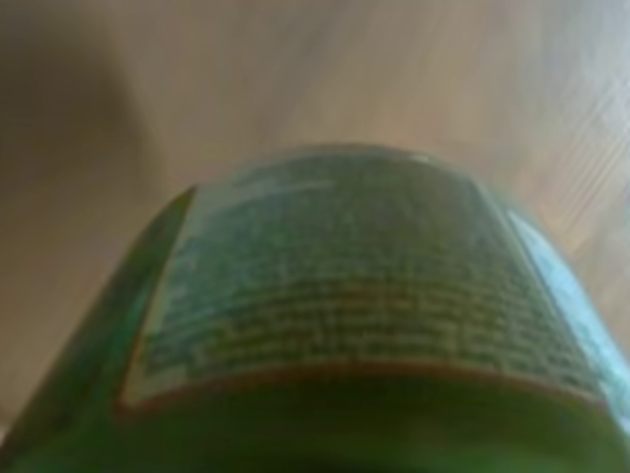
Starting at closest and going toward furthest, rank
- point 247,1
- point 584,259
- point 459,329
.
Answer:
point 459,329 → point 247,1 → point 584,259

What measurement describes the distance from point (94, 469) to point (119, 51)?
166 millimetres

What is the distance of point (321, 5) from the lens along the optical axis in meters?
0.19

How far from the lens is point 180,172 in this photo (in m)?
0.22

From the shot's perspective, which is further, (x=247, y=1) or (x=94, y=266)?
(x=94, y=266)

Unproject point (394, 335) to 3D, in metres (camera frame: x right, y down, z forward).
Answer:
(0.008, 0.010, 0.068)

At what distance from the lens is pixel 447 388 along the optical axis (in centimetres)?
6.3

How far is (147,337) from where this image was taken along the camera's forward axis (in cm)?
7.6

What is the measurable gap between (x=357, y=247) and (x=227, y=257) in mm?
17

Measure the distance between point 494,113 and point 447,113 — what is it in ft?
0.05

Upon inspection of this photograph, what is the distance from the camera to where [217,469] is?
2.25 inches

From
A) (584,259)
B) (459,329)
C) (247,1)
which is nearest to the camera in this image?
(459,329)

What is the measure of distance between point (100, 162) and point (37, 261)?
44mm

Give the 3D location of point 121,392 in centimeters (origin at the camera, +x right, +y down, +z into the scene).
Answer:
(-2.0, 1.6, 7.0)

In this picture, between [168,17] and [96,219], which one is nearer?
[168,17]

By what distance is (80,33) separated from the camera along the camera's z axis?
0.20 m

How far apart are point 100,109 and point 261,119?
0.05 m

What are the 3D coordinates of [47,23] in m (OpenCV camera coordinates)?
(-0.079, -0.064, 0.202)

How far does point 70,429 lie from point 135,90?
0.510ft

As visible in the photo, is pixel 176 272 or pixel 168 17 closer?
pixel 176 272

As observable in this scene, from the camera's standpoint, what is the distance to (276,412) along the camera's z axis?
61 millimetres

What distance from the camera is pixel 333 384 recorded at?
2.48 inches

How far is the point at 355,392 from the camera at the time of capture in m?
0.06
